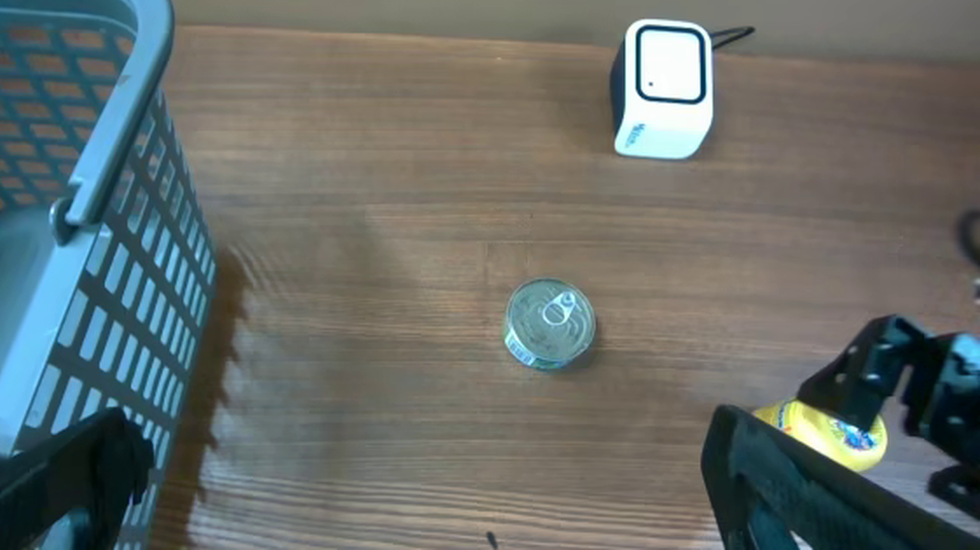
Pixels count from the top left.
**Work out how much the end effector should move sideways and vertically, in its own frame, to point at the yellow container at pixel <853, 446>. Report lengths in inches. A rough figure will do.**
right: 11 and down: 8

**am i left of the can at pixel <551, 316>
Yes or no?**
Yes

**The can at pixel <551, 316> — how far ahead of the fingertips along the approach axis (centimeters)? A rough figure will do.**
33

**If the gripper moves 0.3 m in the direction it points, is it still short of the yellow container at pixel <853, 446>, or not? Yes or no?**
No

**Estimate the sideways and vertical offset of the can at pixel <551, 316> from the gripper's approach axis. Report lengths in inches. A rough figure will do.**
right: 4 and down: 8

